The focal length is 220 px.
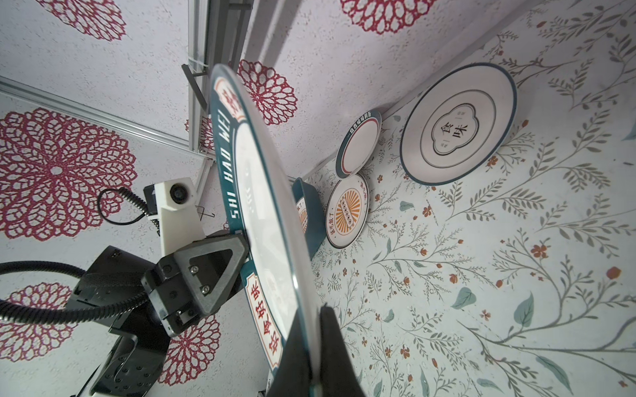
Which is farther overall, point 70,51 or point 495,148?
point 70,51

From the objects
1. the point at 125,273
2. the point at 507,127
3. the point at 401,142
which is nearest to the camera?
the point at 125,273

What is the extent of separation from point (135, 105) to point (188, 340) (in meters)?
0.71

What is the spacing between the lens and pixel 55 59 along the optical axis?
539 millimetres

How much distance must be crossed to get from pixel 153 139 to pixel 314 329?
94.7cm

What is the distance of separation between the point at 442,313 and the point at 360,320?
17.6cm

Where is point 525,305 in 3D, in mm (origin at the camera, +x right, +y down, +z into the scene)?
(213, 103, 234)

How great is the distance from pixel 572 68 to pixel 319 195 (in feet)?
1.89

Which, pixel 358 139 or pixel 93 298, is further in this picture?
pixel 358 139

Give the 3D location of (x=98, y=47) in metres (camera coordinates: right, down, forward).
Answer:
(-0.496, -0.321, 0.489)

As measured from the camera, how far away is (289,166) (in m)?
0.91

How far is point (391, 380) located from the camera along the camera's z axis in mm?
348

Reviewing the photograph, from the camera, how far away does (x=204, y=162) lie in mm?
838

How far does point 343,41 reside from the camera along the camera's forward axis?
0.42 meters

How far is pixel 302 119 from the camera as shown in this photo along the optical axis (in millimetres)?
636

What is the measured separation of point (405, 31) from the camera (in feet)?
1.29

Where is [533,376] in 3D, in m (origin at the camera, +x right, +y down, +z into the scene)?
(0.205, 0.158, 0.218)

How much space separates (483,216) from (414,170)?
0.433 feet

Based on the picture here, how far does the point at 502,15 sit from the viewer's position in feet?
1.12

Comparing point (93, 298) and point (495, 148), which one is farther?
point (495, 148)

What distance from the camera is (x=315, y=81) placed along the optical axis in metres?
0.51

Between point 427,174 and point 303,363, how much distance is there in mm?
366

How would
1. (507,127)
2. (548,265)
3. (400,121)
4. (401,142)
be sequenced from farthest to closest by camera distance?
(400,121) > (401,142) > (507,127) > (548,265)
